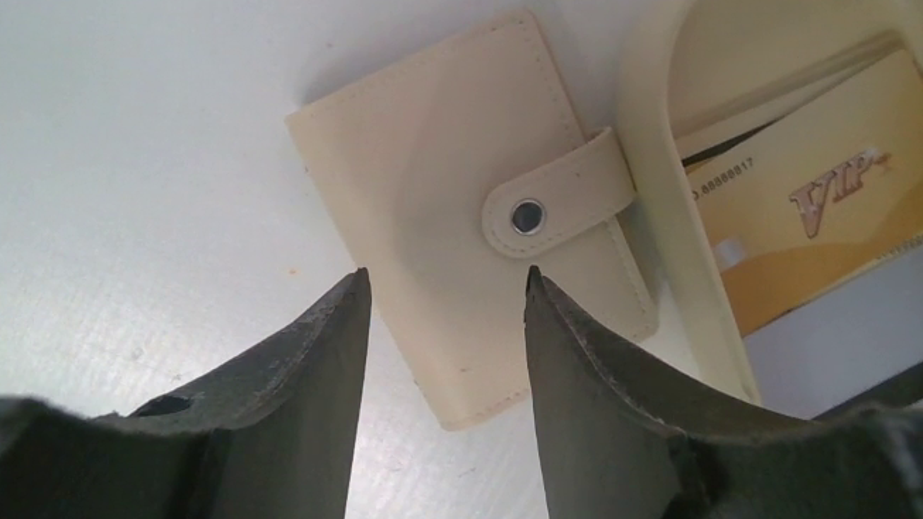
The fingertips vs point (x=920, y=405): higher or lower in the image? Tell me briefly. In the image, the fingertips appear higher than point (x=920, y=405).
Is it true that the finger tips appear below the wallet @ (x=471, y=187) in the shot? Yes.
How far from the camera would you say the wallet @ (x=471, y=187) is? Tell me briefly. Roughly 17cm.
